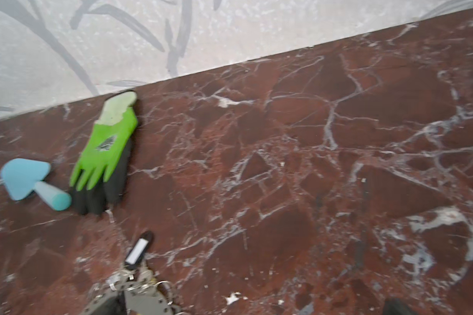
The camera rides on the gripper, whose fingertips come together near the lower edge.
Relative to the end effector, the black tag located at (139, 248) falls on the left.
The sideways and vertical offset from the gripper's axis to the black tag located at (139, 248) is 138 mm to the left and 155 mm down.
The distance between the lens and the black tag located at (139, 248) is 332 mm.
